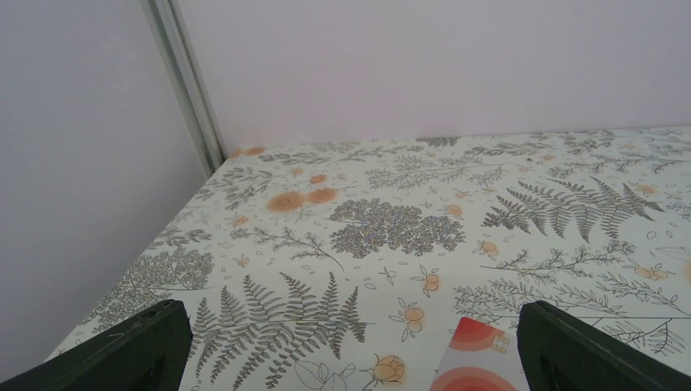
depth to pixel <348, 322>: 247 mm
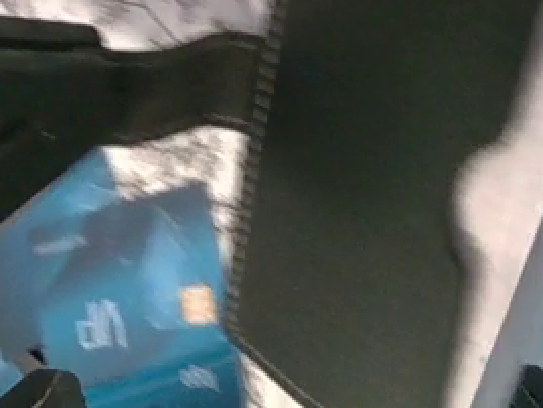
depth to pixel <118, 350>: 234 mm
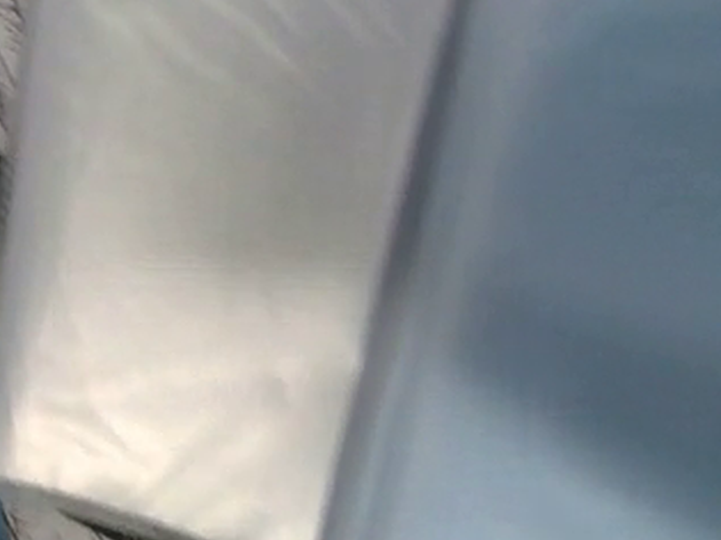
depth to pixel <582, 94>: 132 mm
